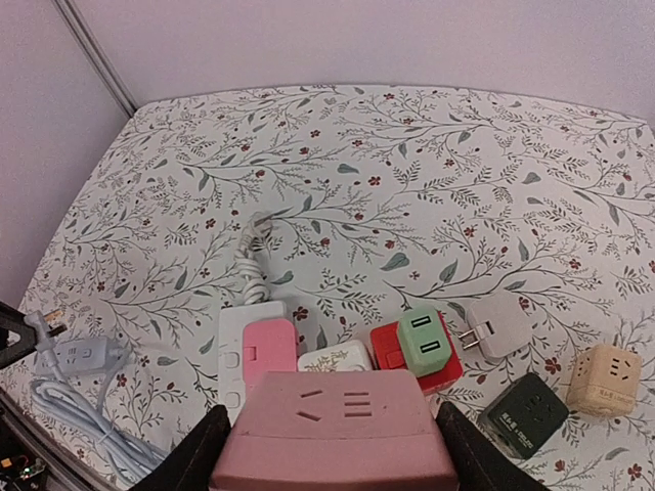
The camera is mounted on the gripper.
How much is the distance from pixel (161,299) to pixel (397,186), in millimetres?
347
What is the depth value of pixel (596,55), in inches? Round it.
15
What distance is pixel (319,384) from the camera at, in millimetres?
111
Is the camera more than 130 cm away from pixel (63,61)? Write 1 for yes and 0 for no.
0
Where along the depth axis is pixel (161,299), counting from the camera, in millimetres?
425
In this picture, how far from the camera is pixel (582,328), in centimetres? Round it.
30
